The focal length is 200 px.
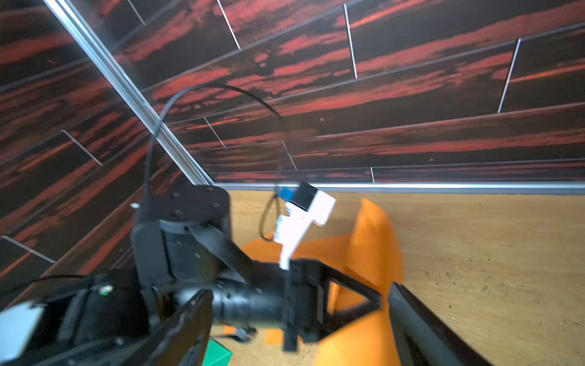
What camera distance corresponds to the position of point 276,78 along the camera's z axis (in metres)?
0.46

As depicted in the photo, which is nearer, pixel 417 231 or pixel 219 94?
pixel 417 231

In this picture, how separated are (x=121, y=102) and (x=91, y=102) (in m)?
0.07

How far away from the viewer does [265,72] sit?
1.499 feet

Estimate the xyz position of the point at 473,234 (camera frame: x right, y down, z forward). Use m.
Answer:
(0.328, 0.091, 0.377)

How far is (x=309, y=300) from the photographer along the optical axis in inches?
6.60

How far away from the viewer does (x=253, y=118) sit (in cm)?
55.8

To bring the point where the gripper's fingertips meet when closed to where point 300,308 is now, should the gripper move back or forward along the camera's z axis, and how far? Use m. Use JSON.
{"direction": "forward", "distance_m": 0.071}

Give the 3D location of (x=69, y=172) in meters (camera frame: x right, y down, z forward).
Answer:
(-0.611, -0.023, 0.551)

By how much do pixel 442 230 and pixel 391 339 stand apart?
0.941 ft

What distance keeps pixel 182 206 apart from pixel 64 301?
0.11 meters

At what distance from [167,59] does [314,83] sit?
39.5cm

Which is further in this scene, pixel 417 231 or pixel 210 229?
pixel 417 231

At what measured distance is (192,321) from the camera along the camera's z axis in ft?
0.25

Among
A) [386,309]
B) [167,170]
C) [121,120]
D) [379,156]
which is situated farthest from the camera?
[167,170]

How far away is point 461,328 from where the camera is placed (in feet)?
0.97

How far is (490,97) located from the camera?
1.151 ft

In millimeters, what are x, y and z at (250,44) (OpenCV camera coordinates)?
(-95, -266, 426)

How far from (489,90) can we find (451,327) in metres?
0.36

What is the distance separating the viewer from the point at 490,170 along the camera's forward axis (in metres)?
0.44

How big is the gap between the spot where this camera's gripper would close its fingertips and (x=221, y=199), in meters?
0.10

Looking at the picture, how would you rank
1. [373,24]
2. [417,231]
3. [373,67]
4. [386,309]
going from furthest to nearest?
[417,231] → [373,67] → [373,24] → [386,309]

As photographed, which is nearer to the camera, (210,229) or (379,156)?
(210,229)

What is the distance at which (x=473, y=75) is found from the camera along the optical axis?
34.0 centimetres

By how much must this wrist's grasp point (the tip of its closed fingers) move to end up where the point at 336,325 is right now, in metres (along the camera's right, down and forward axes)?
(0.034, 0.065, 0.081)

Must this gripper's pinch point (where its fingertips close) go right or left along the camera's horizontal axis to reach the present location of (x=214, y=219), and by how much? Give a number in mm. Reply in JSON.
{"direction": "left", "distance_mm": 58}

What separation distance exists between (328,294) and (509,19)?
0.42 m
